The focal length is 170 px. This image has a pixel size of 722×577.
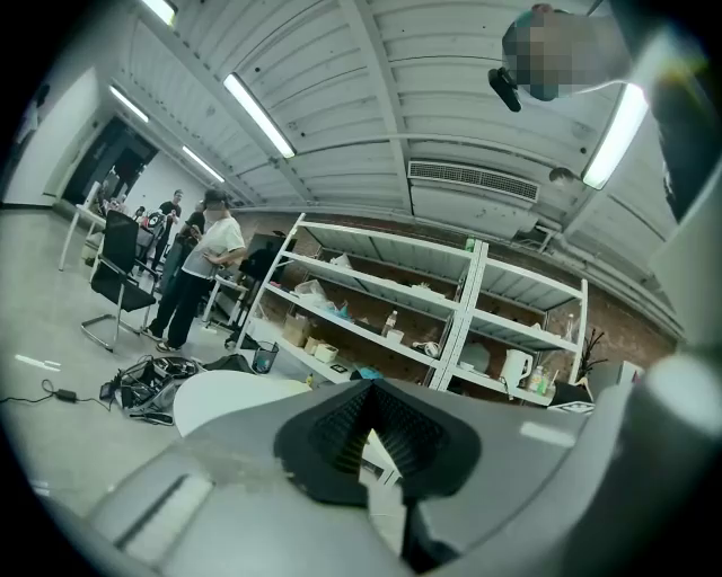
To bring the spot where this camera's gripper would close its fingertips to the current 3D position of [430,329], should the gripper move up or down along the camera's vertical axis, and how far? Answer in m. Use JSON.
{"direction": "down", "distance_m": 0.328}

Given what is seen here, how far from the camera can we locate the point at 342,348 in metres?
1.85

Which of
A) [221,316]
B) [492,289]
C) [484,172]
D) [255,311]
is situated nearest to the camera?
[484,172]

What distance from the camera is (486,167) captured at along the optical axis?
1223mm

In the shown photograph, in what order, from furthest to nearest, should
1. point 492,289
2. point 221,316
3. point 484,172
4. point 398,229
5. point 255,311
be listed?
point 221,316
point 398,229
point 255,311
point 492,289
point 484,172

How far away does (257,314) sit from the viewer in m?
1.76

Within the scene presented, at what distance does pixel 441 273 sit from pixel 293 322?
4.939 feet

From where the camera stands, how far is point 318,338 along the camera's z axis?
161.4 centimetres

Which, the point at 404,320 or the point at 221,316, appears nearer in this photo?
the point at 404,320

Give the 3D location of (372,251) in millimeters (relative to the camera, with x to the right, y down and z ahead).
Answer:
(88, -439, 1831)

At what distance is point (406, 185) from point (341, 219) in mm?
1198

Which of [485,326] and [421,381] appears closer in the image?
[485,326]

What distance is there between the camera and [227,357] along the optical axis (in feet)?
4.40

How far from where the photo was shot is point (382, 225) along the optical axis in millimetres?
2248

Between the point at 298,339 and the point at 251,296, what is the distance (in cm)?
150.2

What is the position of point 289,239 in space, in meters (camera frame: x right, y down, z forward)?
(-0.863, -0.602, 1.811)

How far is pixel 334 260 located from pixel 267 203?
325.7 centimetres

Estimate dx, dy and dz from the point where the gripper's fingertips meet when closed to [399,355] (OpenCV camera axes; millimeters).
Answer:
(346, 592, 1531)

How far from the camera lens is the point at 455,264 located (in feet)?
4.39

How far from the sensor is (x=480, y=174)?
1.16 metres

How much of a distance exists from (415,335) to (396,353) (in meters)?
0.27

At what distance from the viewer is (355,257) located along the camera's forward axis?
2.12 metres

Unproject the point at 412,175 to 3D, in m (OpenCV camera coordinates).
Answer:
(0.460, -1.133, 1.429)

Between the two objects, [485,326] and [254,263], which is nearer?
[485,326]

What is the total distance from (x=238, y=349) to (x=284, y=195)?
3076 millimetres

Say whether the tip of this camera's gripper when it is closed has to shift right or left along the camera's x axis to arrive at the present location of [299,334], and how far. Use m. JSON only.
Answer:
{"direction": "left", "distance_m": 0.587}

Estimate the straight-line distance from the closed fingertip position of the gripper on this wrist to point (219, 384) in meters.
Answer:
0.66
